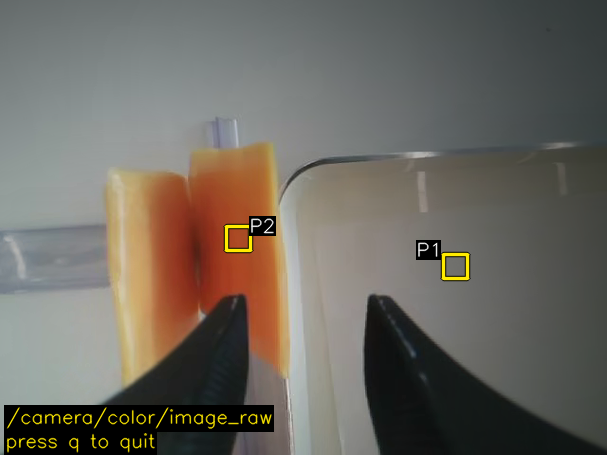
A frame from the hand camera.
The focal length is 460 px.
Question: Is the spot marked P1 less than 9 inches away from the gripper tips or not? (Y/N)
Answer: Y

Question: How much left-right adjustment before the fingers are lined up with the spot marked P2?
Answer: left 1.0 inches

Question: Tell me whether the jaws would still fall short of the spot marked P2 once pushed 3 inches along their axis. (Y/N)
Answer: N

